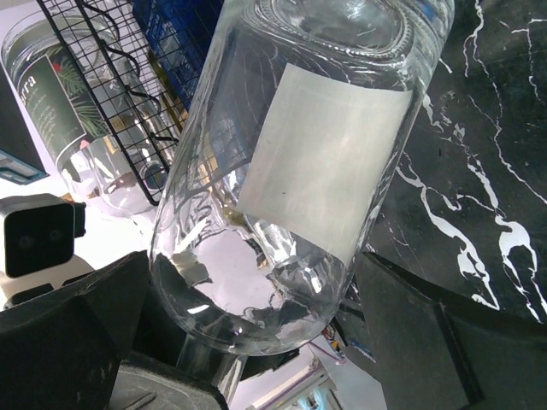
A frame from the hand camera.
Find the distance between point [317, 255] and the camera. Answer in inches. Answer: 5.1 in.
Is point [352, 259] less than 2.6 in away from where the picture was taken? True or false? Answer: false
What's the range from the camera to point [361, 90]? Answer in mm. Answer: Around 119 mm.
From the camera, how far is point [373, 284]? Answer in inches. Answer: It's roughly 5.0 in from the lens.
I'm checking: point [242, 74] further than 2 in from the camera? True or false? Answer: true
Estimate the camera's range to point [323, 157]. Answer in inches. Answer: Estimated at 4.8 in.
